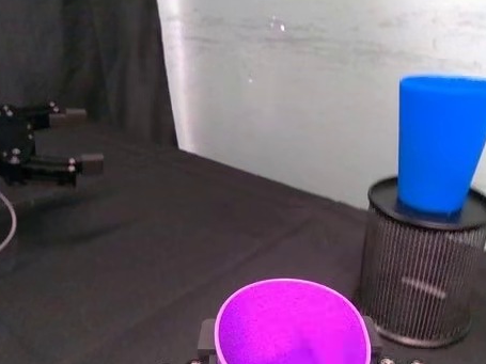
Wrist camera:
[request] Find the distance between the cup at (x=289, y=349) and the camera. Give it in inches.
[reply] 6.5 in
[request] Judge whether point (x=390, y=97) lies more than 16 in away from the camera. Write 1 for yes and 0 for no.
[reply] 1
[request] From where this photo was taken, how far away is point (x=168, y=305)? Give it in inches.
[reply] 13.1 in
